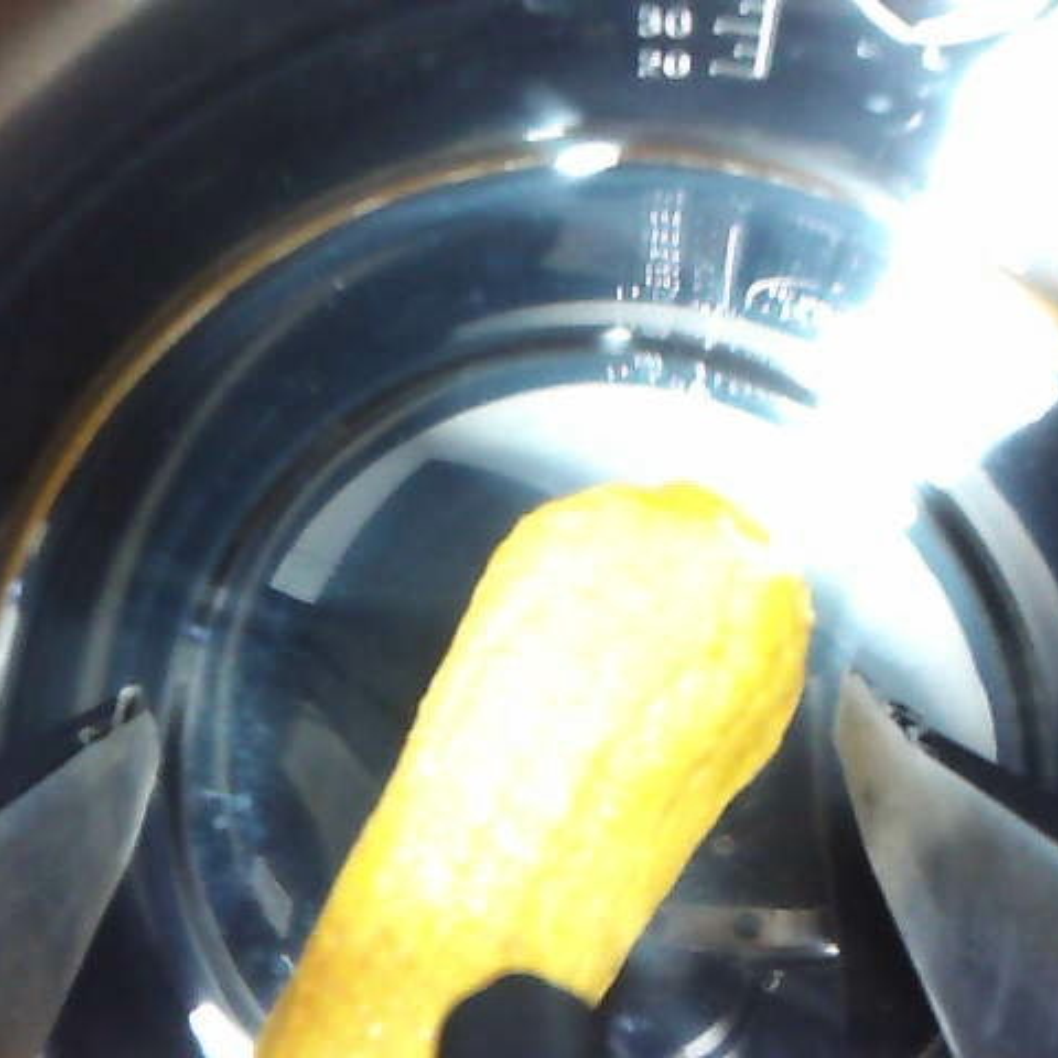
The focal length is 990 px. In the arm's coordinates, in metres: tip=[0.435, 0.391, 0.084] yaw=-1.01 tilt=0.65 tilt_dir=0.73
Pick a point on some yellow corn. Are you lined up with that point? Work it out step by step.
Yellow corn: pixel (574, 726)
Spot straight below the gripper: (503, 718)
Gap right in the picture ≈ 0.012 m
Gap up in the picture ≈ -0.004 m
Picture right, in the arm's axes = (cos(yaw), sin(yaw)) = (cos(-1.01), sin(-1.01)) = (0.532, -0.847)
Picture up, in the arm's axes = (-sin(yaw), cos(yaw)) = (0.847, 0.532)
Move = gap right × picture right + gap up × picture up = 0.012 × (0.532, -0.847) + (-0.004) × (0.847, 0.532) = (0.003, -0.012) m
Goal = tip + move = (0.435, 0.391) + (0.003, -0.012) = (0.438, 0.379) m
Distance to move = √(0.003² + (-0.012)²) = 0.012 m
Lined up (within 0.02 m)? 0.012 < 0.02, so yes
